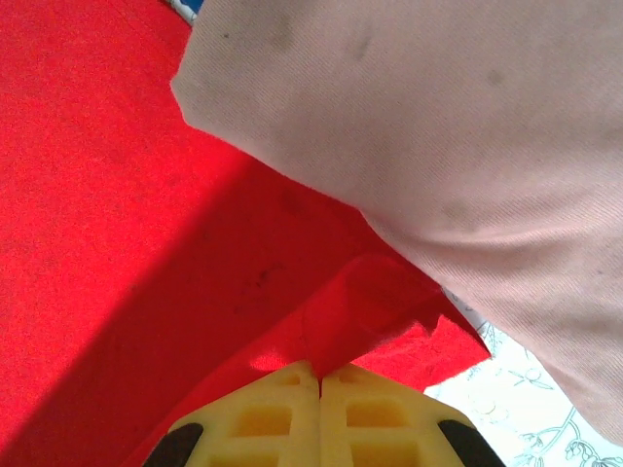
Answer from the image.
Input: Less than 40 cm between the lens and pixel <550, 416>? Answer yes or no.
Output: yes
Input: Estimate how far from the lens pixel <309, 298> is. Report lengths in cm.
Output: Depth: 19.9 cm.
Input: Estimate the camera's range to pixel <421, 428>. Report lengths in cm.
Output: The camera is 6.1 cm from pixel <421, 428>.
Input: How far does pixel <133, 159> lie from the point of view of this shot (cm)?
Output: That's 20.9 cm.
